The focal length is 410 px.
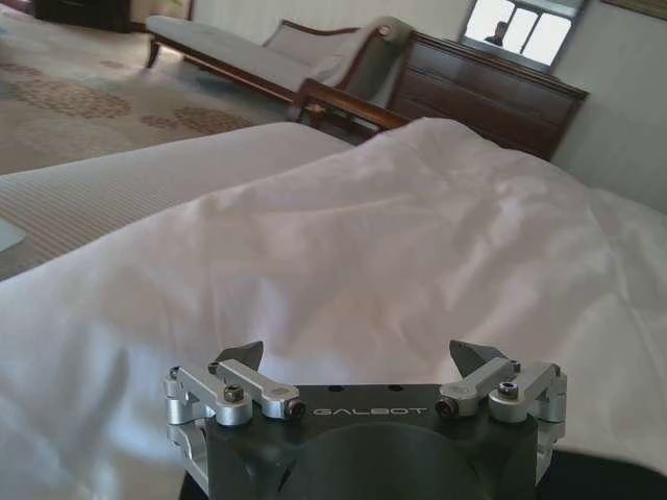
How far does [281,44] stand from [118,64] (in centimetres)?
124.2

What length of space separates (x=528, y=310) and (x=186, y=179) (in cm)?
68.2

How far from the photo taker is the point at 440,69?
8.703 ft

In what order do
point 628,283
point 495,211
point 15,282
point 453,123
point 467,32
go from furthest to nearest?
point 467,32 > point 453,123 > point 495,211 > point 628,283 > point 15,282

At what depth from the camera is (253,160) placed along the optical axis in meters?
1.04

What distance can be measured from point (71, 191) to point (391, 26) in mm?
2308

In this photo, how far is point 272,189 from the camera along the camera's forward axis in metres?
0.45

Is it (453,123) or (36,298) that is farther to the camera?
(453,123)

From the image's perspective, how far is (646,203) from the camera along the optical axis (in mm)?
2888

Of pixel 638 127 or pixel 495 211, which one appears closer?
pixel 495 211

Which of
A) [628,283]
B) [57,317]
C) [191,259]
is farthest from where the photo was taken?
[628,283]

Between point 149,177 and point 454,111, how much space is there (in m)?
2.37

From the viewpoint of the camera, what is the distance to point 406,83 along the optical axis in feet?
9.07

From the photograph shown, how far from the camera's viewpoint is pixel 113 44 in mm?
3431

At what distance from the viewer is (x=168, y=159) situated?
2.922 ft

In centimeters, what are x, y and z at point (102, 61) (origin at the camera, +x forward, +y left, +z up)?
(292.6, 167.2, 139.2)

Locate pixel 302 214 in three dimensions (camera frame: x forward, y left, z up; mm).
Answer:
(425, 34, 43)

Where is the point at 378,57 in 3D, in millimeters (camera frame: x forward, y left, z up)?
(2702, -283, 1307)

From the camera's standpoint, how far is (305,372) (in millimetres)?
268

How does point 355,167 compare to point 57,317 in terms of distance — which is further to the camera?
point 355,167

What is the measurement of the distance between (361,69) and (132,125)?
1.42 m

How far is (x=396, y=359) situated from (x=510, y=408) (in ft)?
0.62

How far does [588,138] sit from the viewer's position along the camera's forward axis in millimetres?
2886
